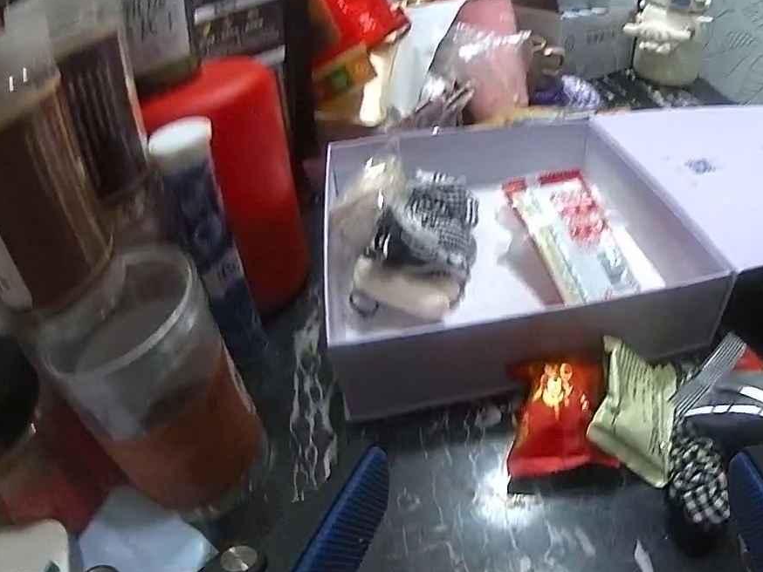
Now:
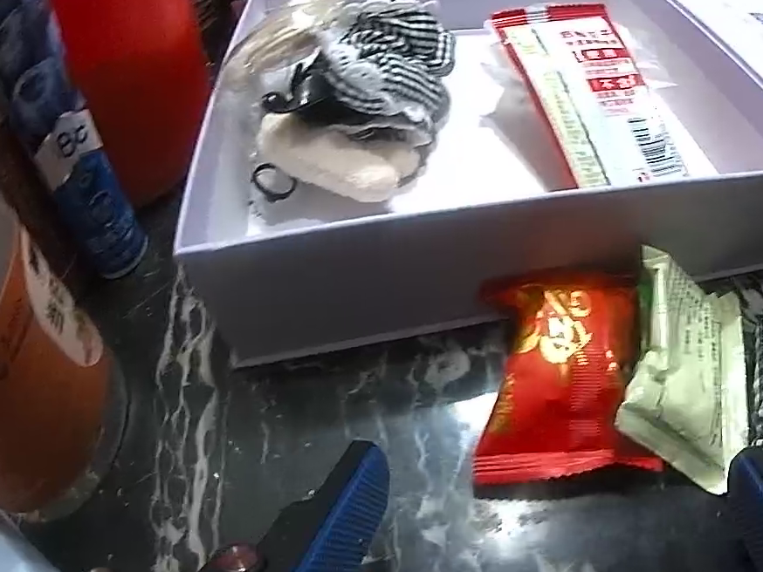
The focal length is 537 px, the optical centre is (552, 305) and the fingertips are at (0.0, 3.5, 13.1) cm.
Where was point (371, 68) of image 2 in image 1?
[430, 233]
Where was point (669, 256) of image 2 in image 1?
[621, 342]
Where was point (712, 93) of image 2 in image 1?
[657, 227]
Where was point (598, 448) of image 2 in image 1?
[580, 454]
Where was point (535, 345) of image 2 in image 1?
[539, 396]
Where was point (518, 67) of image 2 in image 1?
[522, 223]
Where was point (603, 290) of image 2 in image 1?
[580, 363]
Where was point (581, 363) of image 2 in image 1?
[567, 404]
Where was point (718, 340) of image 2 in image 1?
[657, 393]
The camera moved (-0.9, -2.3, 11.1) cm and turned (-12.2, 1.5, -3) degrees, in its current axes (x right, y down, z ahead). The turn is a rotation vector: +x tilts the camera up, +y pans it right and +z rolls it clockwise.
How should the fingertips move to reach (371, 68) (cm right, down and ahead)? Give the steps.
Same point in image 1: (430, 233)
Lens distortion: too large to triangulate
Estimated depth ≈ 16.6 cm
Right of the camera ≈ -6.3 cm
Down from the camera ≈ -8.2 cm
From the fingertips = (right, down, depth) - fingertips = (-6.3, -8.2, 16.6) - (0.0, 3.5, 13.1) = (-6.3, -11.7, 3.5) cm
Between the fingers? no
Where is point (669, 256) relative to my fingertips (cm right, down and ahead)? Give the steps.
Same point in image 1: (621, 342)
Lens distortion: small
Without the rotation = (621, 342) rotated by (12.2, -1.5, 3) degrees = (608, 230)
Shift in x = 608 - 669 = -61 px
Pixels from centre = 608 - 552 = 56 px
Depth = (focal length · move right - pixels from centre · move ahead) / shift = (537 · (-0.9) - 56 · 11.1) / (-61) = (-483.3 - 621.6) / (-61) = -1104.9 / (-61) = 18.1 cm
Right of the camera = (x - centre x) · depth / focal length = (669 - 552) · 18.1 / 537 = 3.9 cm
Down from the camera = (y - centre y) · depth / focal length = (256 - 305) · 18.1 / 537 = -1.7 cm
From the fingertips = (right, down, depth) - fingertips = (3.9, -1.7, 18.1) - (0.0, 3.5, 13.1) = (3.9, -5.2, 5.0) cm
Between the fingers? no
